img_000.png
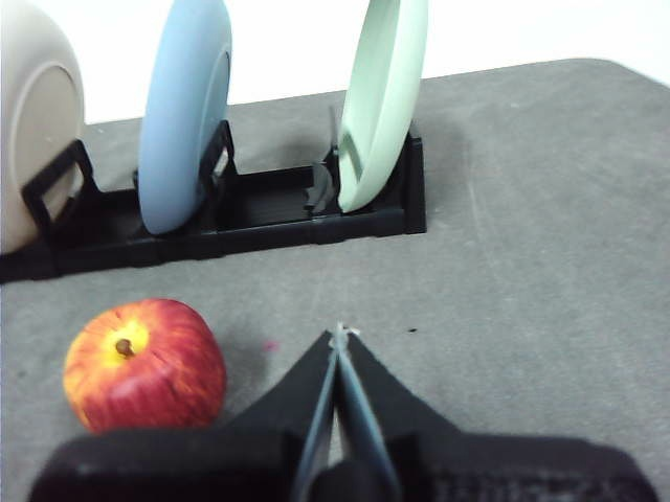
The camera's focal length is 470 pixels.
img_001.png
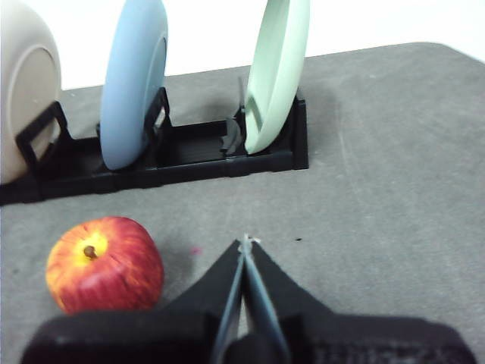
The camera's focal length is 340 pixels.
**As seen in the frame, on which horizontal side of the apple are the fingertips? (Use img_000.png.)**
right

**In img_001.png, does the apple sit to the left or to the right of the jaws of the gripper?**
left

